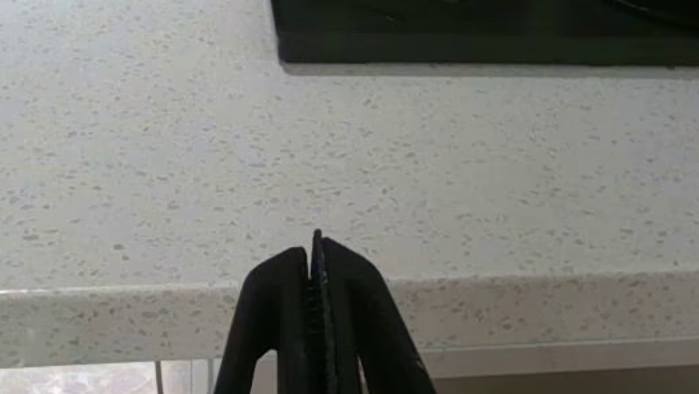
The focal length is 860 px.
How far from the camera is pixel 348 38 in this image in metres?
0.445

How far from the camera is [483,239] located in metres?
0.349

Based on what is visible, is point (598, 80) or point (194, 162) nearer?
point (194, 162)

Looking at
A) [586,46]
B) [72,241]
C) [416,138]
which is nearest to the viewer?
[72,241]

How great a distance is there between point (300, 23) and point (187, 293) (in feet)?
0.614

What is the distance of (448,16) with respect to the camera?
48.5 centimetres

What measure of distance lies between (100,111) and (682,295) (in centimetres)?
26.0

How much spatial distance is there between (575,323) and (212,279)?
6.04 inches

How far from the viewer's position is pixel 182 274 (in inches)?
12.18

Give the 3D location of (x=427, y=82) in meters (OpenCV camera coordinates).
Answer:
(0.036, -0.054, 0.436)

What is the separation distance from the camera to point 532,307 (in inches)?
13.86

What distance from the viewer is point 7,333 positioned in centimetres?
30.3

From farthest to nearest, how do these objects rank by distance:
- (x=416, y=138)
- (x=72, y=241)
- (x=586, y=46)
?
1. (x=586, y=46)
2. (x=416, y=138)
3. (x=72, y=241)

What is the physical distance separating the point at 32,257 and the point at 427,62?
233mm

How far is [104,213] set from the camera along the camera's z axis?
0.331 m

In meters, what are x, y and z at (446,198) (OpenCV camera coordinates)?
(0.038, 0.001, 0.363)

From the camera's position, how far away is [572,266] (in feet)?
1.141

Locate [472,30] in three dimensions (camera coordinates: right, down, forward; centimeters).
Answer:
(6.1, -8.5, 47.0)

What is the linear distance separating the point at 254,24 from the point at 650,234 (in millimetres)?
223

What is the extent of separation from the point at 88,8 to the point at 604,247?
291mm

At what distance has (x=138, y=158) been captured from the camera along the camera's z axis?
36.0cm

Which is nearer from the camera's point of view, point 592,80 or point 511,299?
point 511,299
